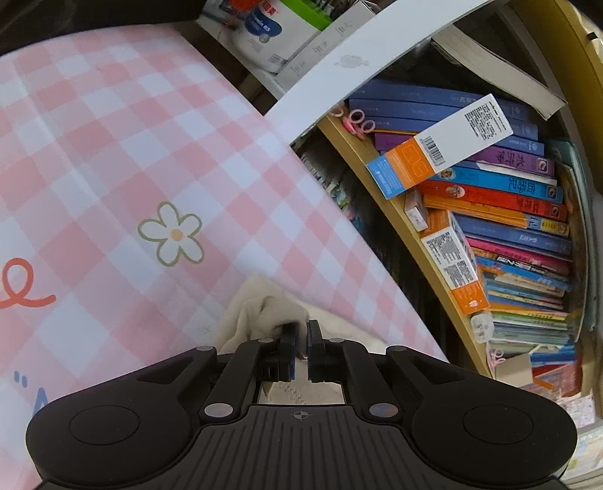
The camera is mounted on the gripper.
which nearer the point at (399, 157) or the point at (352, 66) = the point at (352, 66)
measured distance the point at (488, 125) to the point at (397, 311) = 205 millimetres
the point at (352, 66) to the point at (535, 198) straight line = 271 millimetres
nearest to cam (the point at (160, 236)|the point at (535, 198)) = the point at (160, 236)
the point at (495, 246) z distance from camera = 310 millimetres
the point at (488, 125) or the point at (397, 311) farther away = the point at (397, 311)
